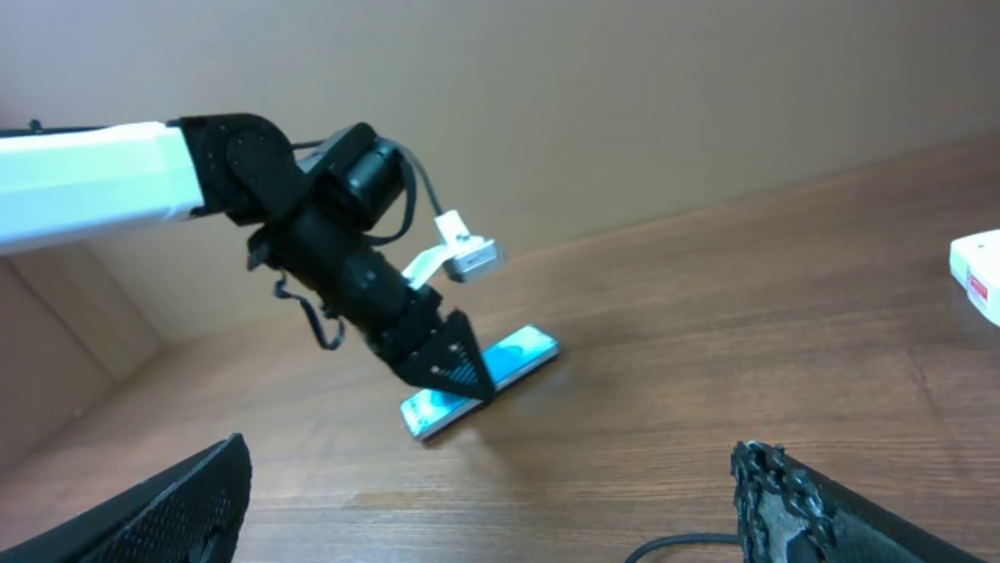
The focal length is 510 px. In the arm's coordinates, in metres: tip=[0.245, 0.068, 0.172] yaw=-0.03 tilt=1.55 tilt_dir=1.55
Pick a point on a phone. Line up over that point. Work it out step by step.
Phone: pixel (522, 354)
Going straight down, the gripper lands: below the picture
Offset right in the picture ≈ -0.048 m
Offset up in the picture ≈ 0.298 m
Picture right, in the arm's axes = (cos(yaw), sin(yaw)) = (cos(-0.03), sin(-0.03)) = (1.000, -0.030)
Picture up, in the arm's axes = (-sin(yaw), cos(yaw)) = (0.030, 1.000)
Move = offset right * picture right + offset up * picture up = -0.048 * (1.000, -0.030) + 0.298 * (0.030, 1.000) = (-0.039, 0.299) m
Target = tip + move = (0.245, 0.068) + (-0.039, 0.299) = (0.206, 0.367) m
Length of the move = sqrt((-0.039)^2 + 0.299^2) = 0.302 m
Lined up to begin with (within 0.02 m)? 0.302 >= 0.02, so no
